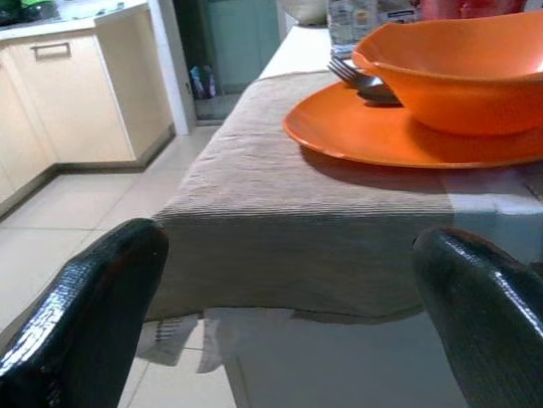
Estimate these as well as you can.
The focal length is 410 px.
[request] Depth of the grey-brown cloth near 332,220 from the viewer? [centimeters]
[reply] 23.8cm
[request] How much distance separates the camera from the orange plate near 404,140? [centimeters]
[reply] 29.9cm
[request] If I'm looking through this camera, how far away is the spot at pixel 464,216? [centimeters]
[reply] 22.6cm
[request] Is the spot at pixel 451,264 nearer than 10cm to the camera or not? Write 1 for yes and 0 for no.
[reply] 1
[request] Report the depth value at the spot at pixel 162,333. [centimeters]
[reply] 30.0cm
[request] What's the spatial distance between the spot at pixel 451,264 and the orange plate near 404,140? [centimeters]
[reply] 23.1cm
